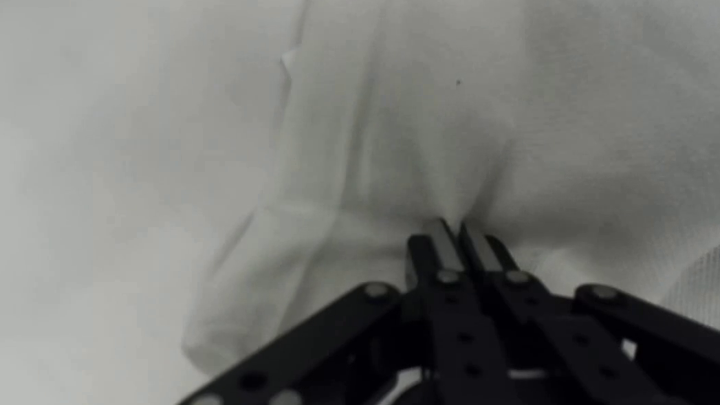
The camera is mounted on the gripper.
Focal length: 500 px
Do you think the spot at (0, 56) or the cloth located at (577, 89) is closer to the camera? The cloth located at (577, 89).
